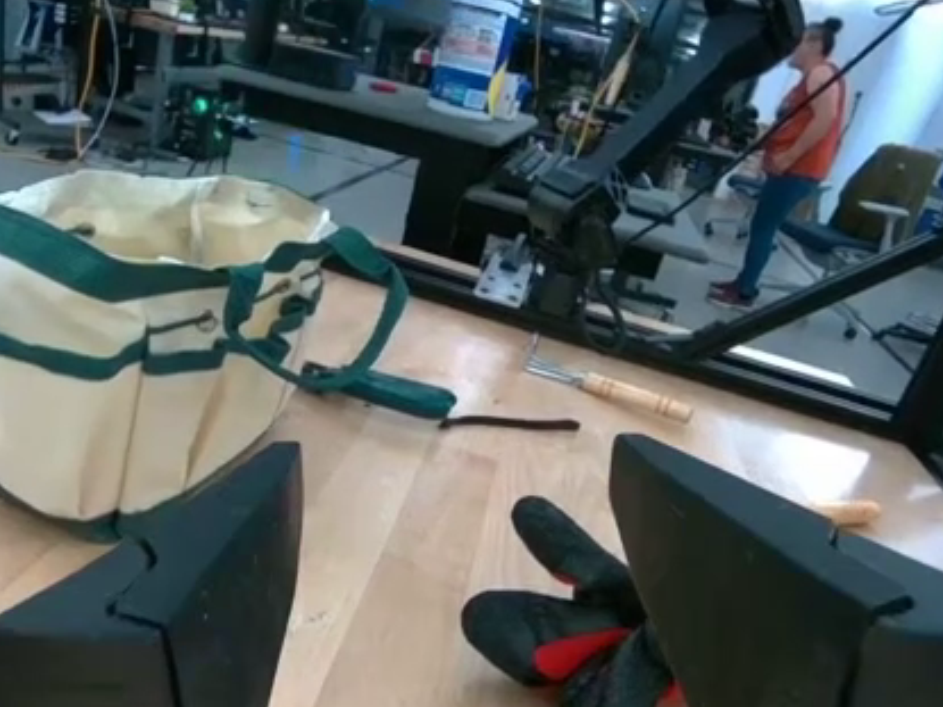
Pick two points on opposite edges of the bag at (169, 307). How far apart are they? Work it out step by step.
Physical size ≈ 16.6 cm
Edge pixels: (164, 181), (178, 494)
Apparent size = √((178 - 164)² + (494 - 181)²) = 313 px
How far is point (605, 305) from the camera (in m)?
0.761
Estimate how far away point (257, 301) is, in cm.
34.9
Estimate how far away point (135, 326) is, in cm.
30.3
